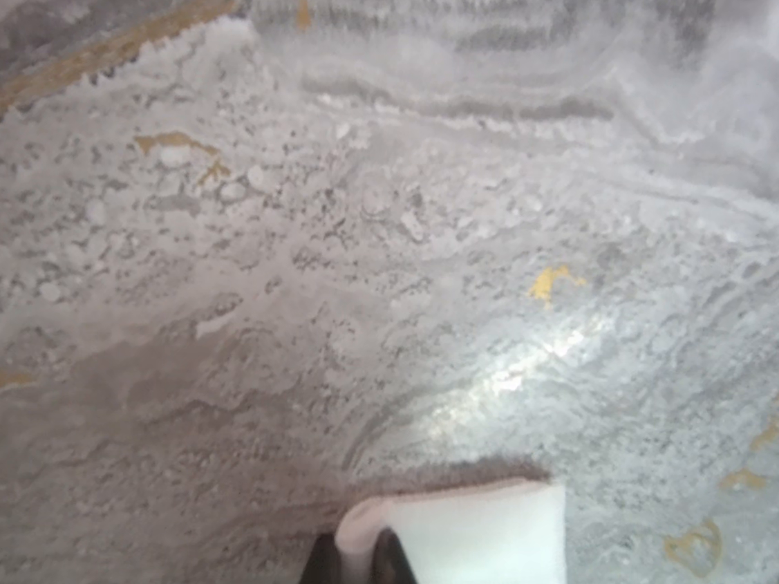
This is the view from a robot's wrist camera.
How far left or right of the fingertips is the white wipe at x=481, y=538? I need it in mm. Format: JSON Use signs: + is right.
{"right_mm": 26}

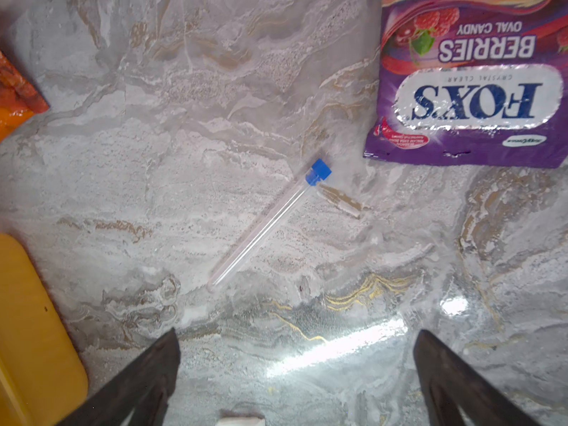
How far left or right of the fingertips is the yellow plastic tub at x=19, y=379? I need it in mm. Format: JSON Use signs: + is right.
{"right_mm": -261}

